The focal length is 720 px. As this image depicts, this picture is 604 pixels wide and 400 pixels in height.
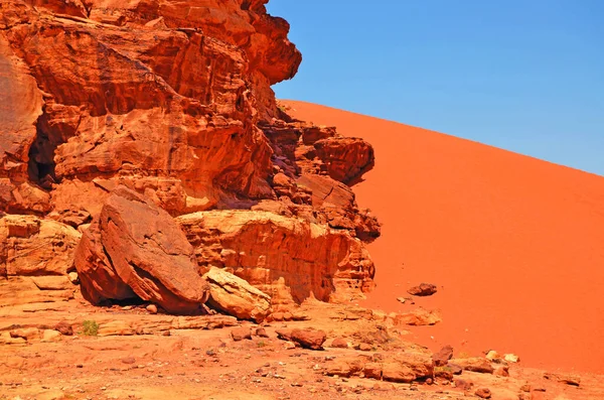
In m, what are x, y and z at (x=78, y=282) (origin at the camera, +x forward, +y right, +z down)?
(13.80, -4.32, 1.59)

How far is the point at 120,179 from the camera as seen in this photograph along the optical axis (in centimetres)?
1518

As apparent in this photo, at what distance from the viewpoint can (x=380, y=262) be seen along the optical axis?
24.1 meters

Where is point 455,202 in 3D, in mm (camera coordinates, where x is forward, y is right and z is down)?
(29297, 6287, 82)

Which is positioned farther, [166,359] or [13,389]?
[166,359]

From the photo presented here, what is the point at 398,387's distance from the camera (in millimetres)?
11195

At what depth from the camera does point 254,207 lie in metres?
17.2

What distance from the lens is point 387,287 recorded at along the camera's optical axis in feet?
73.4

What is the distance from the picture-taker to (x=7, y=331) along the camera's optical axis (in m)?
10.7

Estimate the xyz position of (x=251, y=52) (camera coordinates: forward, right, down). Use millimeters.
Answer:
(25672, -1824, -5274)

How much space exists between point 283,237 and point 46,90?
20.6ft

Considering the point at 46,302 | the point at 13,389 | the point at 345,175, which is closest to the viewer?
the point at 13,389

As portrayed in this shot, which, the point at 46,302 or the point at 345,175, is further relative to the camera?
the point at 345,175

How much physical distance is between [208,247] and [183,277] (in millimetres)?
2022

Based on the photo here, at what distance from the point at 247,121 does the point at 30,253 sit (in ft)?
22.5

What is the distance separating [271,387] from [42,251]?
20.1ft

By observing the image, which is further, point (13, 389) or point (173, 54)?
point (173, 54)

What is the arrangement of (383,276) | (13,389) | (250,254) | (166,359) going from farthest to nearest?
(383,276)
(250,254)
(166,359)
(13,389)

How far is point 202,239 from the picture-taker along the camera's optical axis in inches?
590

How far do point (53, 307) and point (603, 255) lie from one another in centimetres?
2011

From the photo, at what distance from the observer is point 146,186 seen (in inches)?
599

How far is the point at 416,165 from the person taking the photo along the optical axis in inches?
1288

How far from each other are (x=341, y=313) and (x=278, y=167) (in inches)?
285
